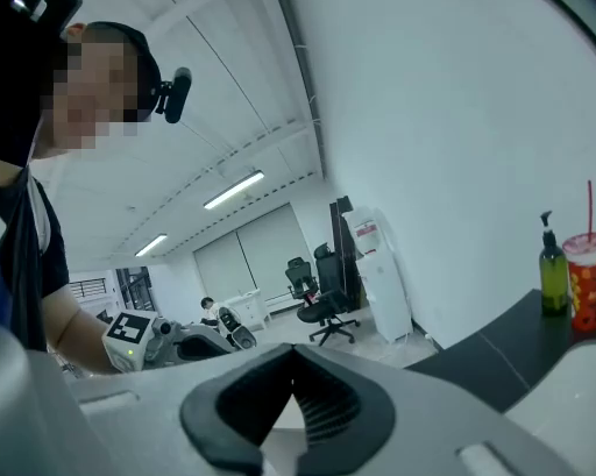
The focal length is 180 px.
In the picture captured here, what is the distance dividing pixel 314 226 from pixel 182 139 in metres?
2.905

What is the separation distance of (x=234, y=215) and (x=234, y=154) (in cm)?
190.8

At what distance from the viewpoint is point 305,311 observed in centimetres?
191.0

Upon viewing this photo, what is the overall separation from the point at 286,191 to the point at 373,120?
3.206 metres

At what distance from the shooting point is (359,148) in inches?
53.45

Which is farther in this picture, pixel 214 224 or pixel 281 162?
pixel 214 224

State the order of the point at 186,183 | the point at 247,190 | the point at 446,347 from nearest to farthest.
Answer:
the point at 446,347, the point at 186,183, the point at 247,190

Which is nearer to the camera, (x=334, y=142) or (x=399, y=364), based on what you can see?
(x=399, y=364)

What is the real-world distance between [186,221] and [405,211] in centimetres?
404.0

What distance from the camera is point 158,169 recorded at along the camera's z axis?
1937 millimetres

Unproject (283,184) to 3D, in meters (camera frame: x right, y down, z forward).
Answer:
(-0.328, -1.232, 3.979)

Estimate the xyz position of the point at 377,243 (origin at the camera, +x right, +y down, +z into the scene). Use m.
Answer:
(0.715, 0.043, 1.505)

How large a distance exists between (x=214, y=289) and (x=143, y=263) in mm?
2090

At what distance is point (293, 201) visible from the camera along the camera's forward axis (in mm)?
3982

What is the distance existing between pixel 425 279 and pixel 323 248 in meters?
1.297

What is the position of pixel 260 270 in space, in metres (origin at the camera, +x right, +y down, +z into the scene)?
(-0.882, 0.753, 3.975)

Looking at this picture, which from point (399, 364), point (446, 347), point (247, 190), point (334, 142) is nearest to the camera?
point (446, 347)

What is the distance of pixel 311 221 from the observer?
389.7 cm

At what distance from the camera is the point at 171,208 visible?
264.3 cm

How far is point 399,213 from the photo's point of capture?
111.2 cm

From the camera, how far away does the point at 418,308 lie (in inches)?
49.05

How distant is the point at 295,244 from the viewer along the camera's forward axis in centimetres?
394.5
